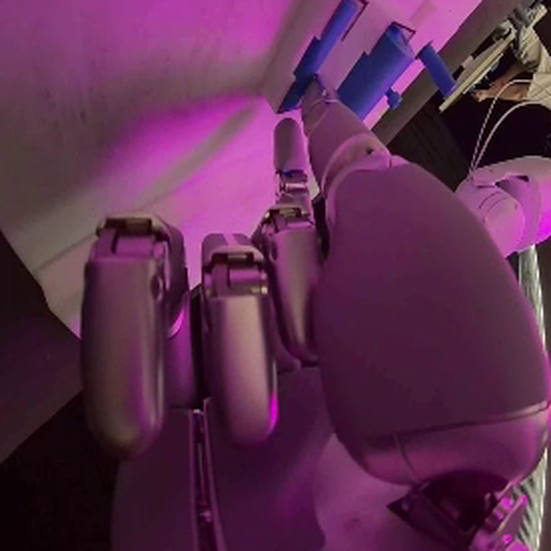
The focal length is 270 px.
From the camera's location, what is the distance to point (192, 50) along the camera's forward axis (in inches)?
2.74

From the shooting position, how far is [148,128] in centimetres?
8.5

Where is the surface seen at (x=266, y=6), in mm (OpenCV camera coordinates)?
(-7, -69, 70)

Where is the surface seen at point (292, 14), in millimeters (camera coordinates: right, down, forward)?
(2, -75, 79)

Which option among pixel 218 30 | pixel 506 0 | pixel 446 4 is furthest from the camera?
pixel 506 0

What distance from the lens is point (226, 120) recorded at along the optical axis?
0.11 meters

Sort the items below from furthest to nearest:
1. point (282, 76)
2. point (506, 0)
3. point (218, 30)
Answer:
point (506, 0) > point (282, 76) > point (218, 30)

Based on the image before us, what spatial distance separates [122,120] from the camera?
0.07m

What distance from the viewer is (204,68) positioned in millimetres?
79

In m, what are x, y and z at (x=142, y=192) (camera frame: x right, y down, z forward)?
(-0.060, -0.026, 0.112)

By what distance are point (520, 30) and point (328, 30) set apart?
5.105 feet

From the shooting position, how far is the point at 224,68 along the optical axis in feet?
0.28

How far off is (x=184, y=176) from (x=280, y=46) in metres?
0.07

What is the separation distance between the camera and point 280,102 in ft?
0.35

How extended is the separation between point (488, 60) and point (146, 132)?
1.74m

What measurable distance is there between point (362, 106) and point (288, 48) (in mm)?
49

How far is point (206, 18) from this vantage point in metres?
0.06

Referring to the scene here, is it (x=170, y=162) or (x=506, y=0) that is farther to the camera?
(x=506, y=0)

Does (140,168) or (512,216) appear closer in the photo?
(140,168)

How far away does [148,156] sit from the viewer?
0.10 meters

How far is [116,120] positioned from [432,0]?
0.19 metres

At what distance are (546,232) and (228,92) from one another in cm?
43.8

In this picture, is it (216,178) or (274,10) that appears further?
(216,178)
